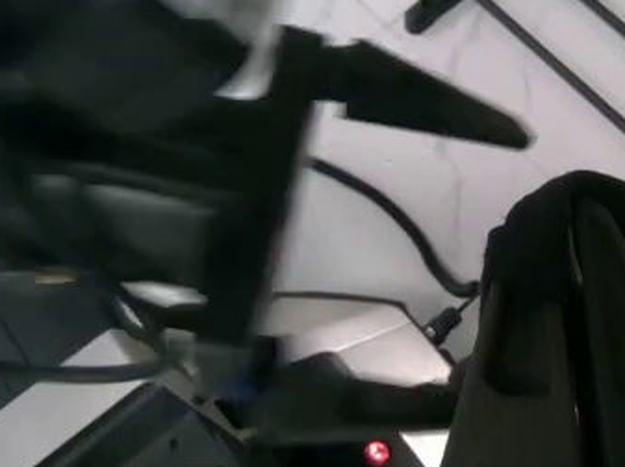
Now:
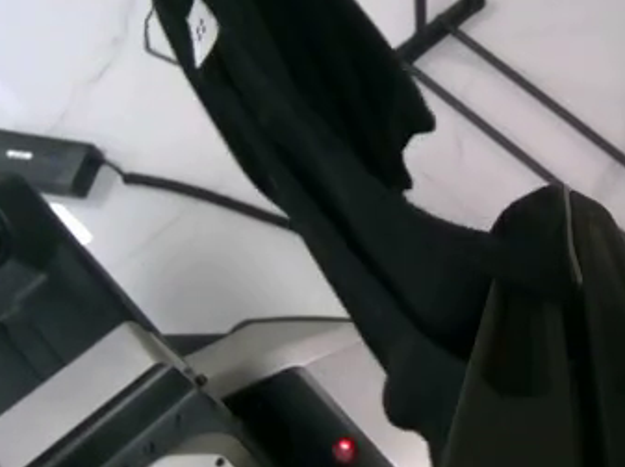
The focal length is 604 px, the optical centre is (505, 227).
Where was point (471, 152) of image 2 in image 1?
[540, 96]
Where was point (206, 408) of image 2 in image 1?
[204, 434]
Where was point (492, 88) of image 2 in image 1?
[569, 19]
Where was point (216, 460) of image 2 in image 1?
out of view
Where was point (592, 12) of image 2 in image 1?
out of view
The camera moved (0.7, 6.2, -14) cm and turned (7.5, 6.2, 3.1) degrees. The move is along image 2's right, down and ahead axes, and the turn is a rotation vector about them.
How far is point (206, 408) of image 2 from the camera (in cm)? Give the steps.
Same point in image 1: (204, 434)
Lens distortion: small
With the camera's turn undone = (204, 434) rotated by (-7.5, -6.2, -3.1) degrees = (111, 565)
Disparity in y = 565 - 408 = 157 px
Pixels from centre = 565 - 227 = 338 px
Depth = (focal length * move down - pixels from centre * move ahead) / disparity = (604 * 6.2 - 338 * (-14)) / 157 = (3744.8 - (-4732)) / 157 = 8476.8 / 157 = 54.0 cm
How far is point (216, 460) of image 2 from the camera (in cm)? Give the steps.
Same point in image 1: out of view, so can't triangulate
Depth: about 50.7 cm
